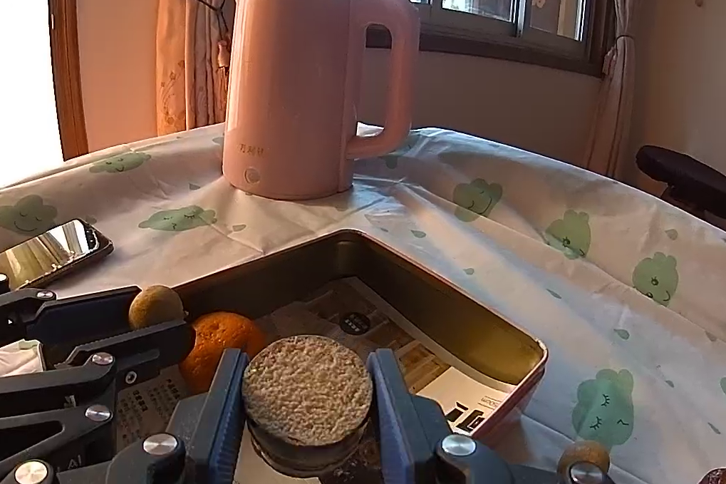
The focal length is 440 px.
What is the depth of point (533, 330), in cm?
25.8
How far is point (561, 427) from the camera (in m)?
0.19
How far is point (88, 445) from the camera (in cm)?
9.7
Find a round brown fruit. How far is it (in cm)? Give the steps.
Pixel: (221, 330)
Opposite edges: (180, 369), (250, 319)
Apparent span = sqrt((250 - 180)^2 + (369 - 319)^2) = 86 px
Physical span ≈ 4.2 cm
Depth = focal length * physical span / apparent span = 440 * 4.2 / 86 = 21.5 cm
